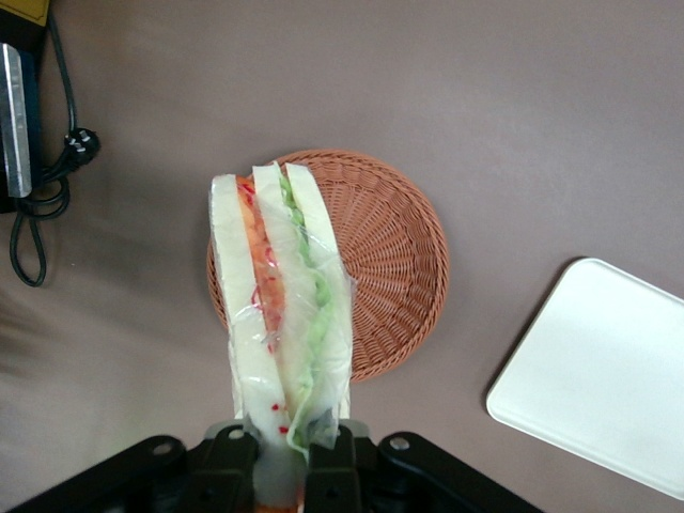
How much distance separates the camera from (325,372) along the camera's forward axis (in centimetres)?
11.9

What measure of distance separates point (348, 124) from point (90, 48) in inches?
12.75

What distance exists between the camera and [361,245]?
53.6 centimetres

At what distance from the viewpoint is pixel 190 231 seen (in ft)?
1.800

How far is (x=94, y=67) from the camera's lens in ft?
1.644

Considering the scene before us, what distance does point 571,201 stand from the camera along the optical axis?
52.7cm

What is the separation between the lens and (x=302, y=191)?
0.467 ft

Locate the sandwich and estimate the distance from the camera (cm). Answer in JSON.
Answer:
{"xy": [280, 309], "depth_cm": 12.2}

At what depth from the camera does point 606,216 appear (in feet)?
1.740

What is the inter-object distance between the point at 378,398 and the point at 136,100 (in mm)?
511

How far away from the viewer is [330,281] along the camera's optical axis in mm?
127

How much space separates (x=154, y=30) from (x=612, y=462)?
86.3cm

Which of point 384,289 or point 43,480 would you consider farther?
point 43,480

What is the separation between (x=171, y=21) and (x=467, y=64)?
35.4cm

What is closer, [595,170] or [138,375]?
[595,170]

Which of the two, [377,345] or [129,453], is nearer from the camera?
[129,453]

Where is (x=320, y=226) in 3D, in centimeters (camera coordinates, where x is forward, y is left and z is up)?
(13.5, 0.8, 1.2)

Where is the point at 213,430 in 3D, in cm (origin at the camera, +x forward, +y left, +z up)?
(12.1, 3.8, -4.9)
